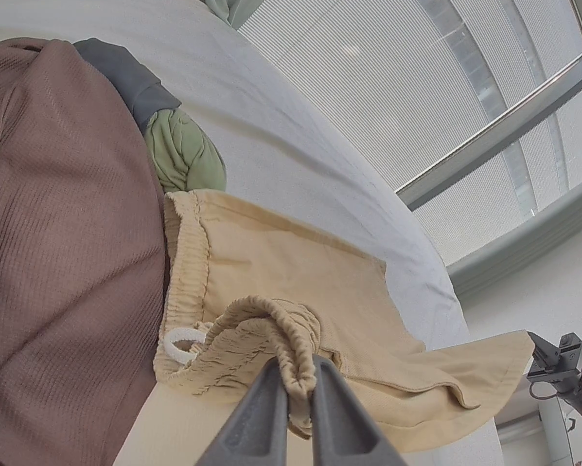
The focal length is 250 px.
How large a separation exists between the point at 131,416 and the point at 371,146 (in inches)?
56.17

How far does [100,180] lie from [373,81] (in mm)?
1266

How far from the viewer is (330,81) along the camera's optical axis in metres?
1.085

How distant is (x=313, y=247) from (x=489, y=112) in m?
1.460

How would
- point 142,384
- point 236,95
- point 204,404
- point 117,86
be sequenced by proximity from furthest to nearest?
point 236,95 > point 117,86 > point 204,404 > point 142,384

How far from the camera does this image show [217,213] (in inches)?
10.12

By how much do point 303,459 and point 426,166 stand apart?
5.056ft

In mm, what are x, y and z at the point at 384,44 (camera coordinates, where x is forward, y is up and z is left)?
(945, 865, -430)

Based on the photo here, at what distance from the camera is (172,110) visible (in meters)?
0.249

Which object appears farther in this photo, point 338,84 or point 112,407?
point 338,84

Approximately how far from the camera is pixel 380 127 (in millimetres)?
1224

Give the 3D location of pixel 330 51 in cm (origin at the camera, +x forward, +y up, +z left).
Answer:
(98.7, 83.2, -17.9)

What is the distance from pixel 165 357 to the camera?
158 mm

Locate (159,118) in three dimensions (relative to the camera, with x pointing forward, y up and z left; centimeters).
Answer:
(23.1, 11.8, 13.8)

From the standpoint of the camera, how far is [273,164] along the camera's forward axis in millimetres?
442

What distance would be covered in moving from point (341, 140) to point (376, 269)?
71.3 centimetres

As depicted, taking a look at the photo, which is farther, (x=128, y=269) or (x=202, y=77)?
(x=202, y=77)

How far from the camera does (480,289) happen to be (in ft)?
5.564

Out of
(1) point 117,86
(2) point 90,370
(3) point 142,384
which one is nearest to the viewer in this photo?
(2) point 90,370

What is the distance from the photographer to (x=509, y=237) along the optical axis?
141.3cm

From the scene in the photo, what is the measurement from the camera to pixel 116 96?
0.618 ft

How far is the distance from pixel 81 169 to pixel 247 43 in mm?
984
